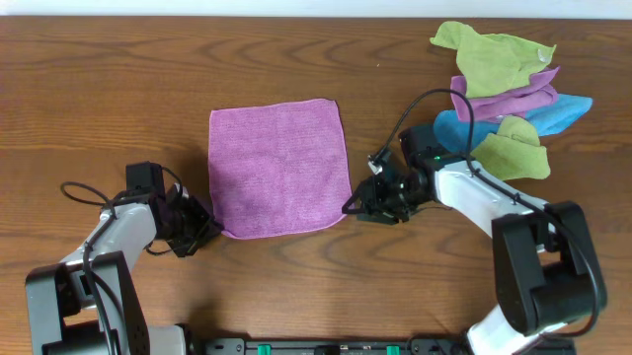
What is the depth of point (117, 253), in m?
0.465
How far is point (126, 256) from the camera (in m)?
0.532
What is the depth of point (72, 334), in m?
0.445
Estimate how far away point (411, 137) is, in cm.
76.2
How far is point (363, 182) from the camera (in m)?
0.821
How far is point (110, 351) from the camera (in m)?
0.435
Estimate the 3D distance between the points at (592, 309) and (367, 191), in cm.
40.5
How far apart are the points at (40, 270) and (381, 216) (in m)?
0.530
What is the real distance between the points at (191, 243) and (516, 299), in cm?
55.1
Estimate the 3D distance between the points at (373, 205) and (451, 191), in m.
0.178
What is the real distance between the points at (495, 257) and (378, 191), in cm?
31.3
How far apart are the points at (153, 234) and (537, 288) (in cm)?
49.1
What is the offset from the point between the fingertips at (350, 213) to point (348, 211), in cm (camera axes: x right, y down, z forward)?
-0.6, -0.6, -3.1
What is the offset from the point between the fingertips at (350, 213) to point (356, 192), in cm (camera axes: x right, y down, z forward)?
1.0, -4.2, -4.1
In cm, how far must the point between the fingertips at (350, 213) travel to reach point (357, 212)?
6.2
